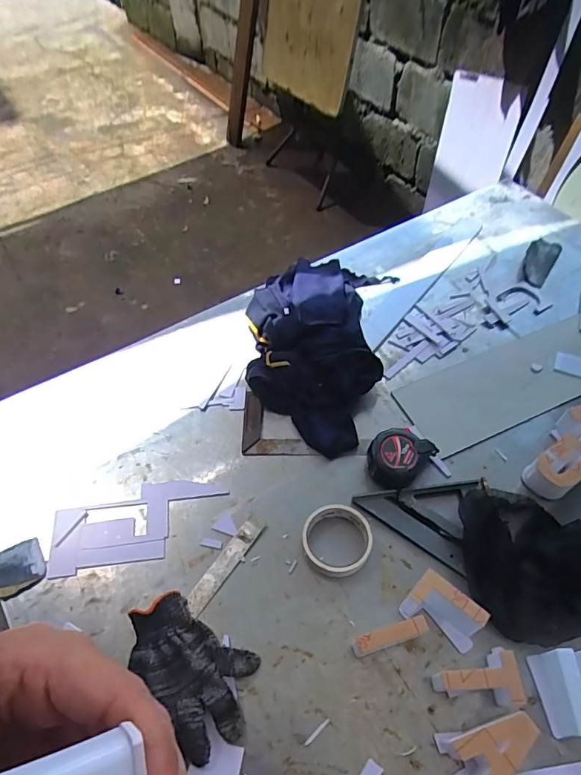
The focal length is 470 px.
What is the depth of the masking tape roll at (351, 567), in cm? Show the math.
Endpoints: (337, 504), (337, 578)
Actual size ≈ 9.6 cm
Apparent size = 578 - 504 = 74 px
Distance from the camera = focal length · actual size / apparent size = 470 · 9.6 / 74 = 61.0 cm
